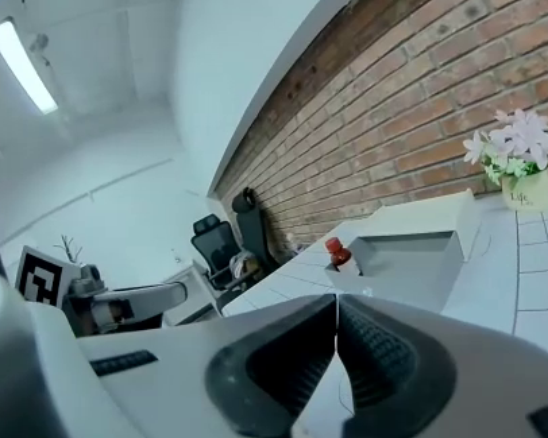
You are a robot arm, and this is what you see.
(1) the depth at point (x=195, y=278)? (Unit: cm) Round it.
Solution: 282 cm
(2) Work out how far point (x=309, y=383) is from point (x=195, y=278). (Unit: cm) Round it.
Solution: 304 cm
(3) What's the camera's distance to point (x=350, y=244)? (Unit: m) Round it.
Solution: 0.45 m
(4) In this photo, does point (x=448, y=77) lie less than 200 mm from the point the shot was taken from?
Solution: No
